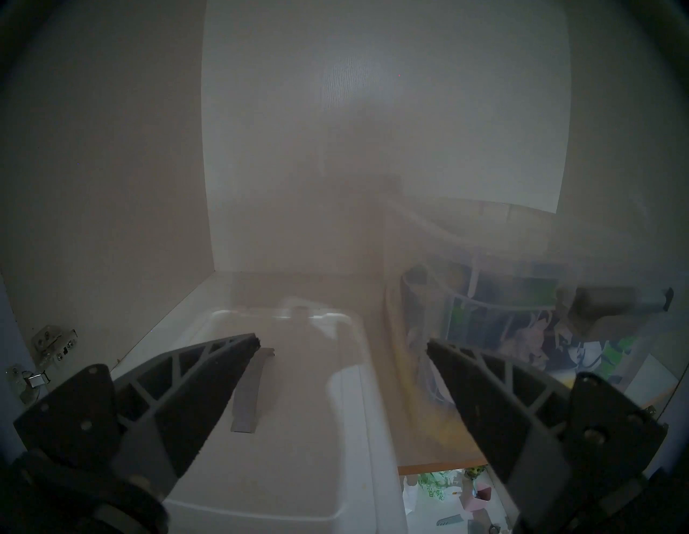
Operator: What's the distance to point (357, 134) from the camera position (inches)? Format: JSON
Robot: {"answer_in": 23.2}
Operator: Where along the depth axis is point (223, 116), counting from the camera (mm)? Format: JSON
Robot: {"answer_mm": 557}
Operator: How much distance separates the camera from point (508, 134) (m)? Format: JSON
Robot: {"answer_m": 0.604}
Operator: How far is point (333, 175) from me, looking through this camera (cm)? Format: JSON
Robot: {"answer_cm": 62.0}
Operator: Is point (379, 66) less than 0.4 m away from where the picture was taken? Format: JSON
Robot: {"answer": false}
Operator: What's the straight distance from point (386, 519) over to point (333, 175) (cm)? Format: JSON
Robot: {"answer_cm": 61.4}
